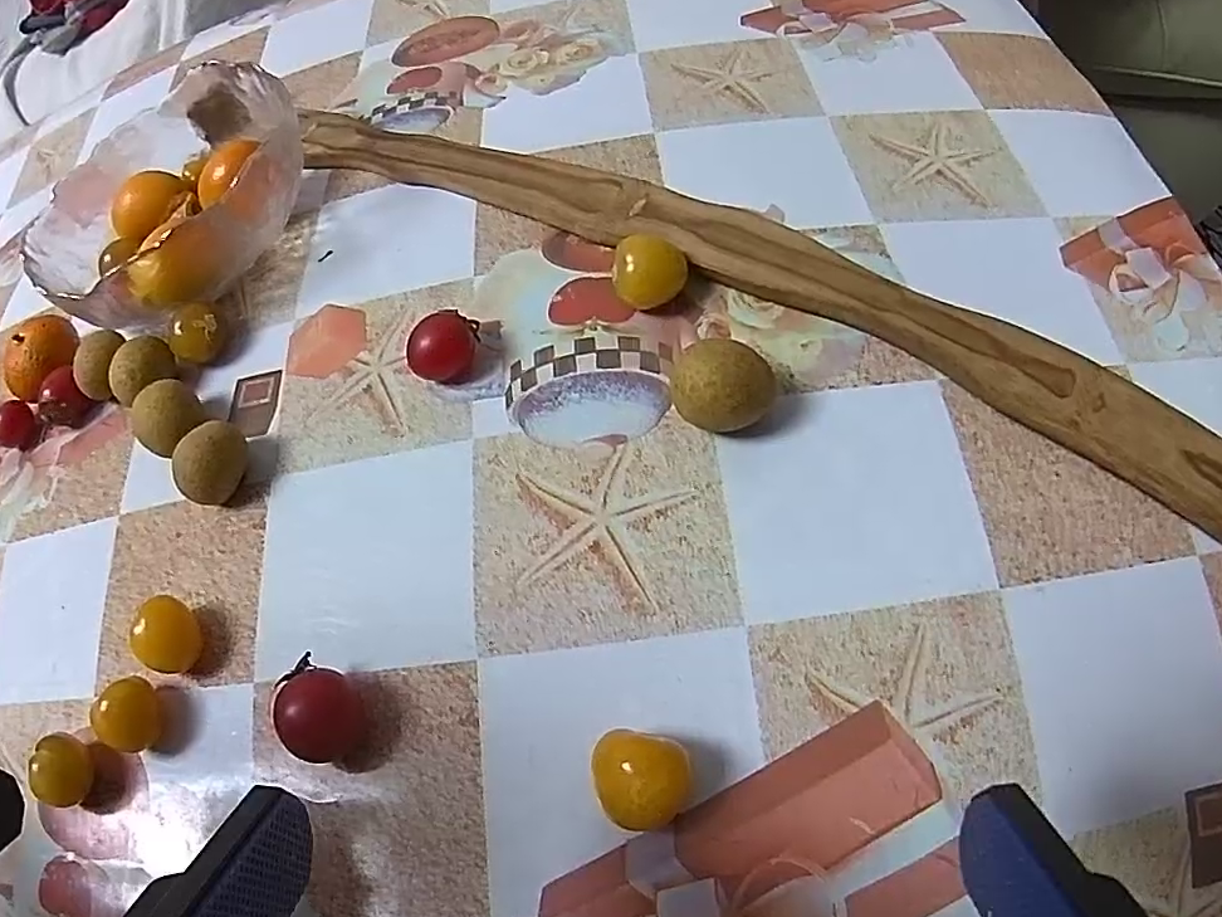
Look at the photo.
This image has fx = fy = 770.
<question>ok so the red cherry tomato located at (445, 336) and the small yellow fruit located at (640, 772), which one is further away from the camera in this shot
Tell me briefly.</question>
<answer>The red cherry tomato is more distant.</answer>
<question>Would the small yellow fruit located at (640, 772) make it through a 5 centimetres-wide passage?</question>
<answer>yep</answer>
